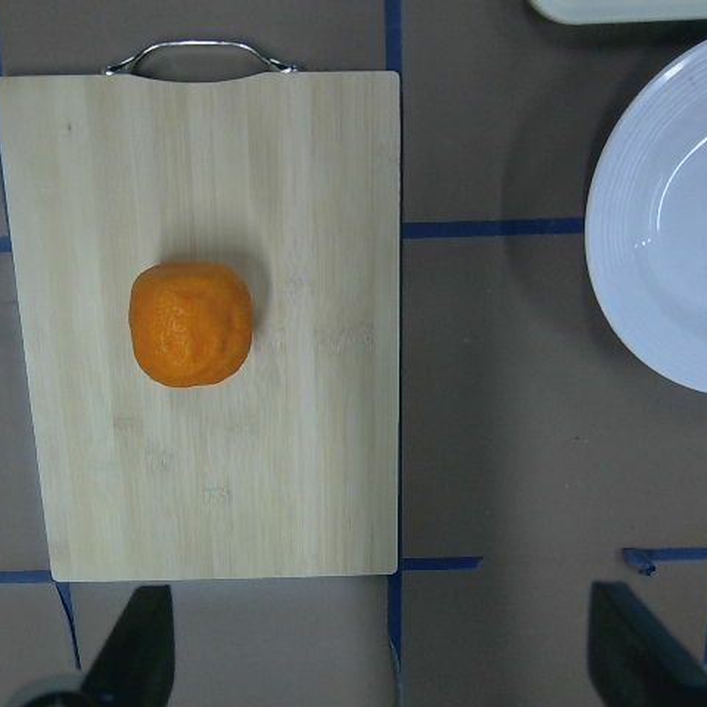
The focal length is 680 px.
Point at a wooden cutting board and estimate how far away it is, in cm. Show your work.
Position in the image: (257, 475)
Endpoints: (196, 85), (203, 576)
Apparent size = √((203 - 196)² + (576 - 85)²) = 491 px
True size ≈ 32.6 cm
Depth = focal length · true size / apparent size = 680 · 32.6 / 491 = 45.1 cm
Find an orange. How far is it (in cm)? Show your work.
Position in the image: (189, 308)
Endpoints: (190, 262), (190, 386)
Apparent size = 386 - 262 = 124 px
True size ≈ 7.1 cm
Depth = focal length · true size / apparent size = 680 · 7.1 / 124 = 38.9 cm
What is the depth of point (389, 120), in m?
0.414
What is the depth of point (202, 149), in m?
0.416
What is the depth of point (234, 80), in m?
0.409
